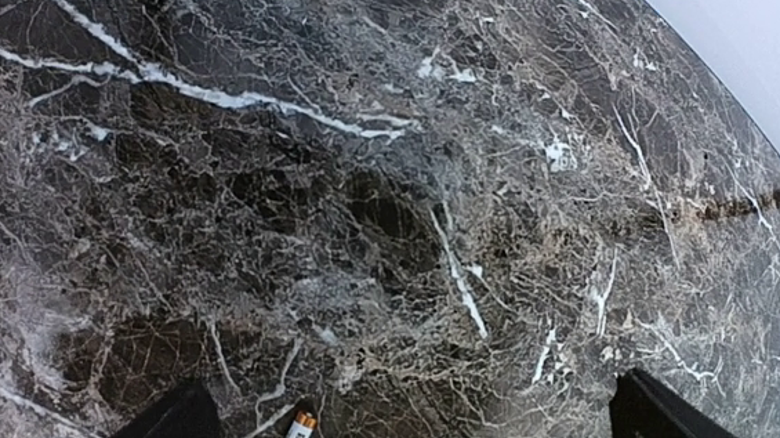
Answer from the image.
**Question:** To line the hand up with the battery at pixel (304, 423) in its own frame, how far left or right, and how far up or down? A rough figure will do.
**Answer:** left: 2 inches; down: 5 inches

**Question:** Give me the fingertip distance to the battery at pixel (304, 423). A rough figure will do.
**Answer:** 6 inches

